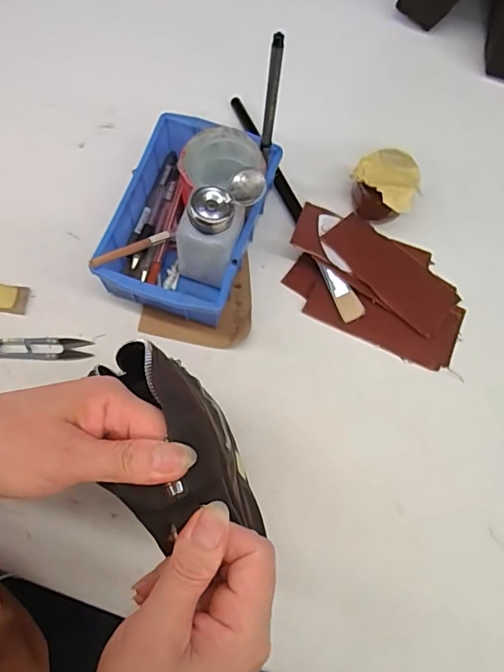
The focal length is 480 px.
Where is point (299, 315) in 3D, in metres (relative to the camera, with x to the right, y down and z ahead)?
(0.048, -0.019, 0.507)

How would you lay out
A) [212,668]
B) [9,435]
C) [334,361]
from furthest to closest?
[334,361], [9,435], [212,668]

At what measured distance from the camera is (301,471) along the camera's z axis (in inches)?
17.85

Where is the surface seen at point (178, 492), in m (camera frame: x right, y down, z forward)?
(-0.037, 0.079, 0.231)

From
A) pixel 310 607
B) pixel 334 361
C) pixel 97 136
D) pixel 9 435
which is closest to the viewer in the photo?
pixel 9 435

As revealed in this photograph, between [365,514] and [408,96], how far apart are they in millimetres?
532

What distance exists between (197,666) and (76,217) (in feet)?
1.559

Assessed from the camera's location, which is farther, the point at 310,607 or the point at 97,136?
the point at 97,136

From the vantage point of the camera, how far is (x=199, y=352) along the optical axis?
1.604 ft

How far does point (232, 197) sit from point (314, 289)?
5.60 inches

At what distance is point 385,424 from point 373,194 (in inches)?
9.18

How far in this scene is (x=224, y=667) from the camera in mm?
188

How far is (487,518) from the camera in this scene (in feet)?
1.467

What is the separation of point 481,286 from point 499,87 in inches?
11.03

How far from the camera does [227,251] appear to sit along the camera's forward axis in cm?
44.4

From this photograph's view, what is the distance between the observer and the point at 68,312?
497 millimetres

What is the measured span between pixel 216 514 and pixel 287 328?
30.6 centimetres

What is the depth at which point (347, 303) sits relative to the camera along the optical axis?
1.636ft

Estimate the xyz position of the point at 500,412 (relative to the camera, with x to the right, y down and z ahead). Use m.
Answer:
(0.240, 0.077, 0.477)

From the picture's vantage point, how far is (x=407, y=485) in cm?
45.2

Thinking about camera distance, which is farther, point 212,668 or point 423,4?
point 423,4

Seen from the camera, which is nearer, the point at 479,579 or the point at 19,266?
the point at 479,579

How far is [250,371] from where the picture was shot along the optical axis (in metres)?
0.488
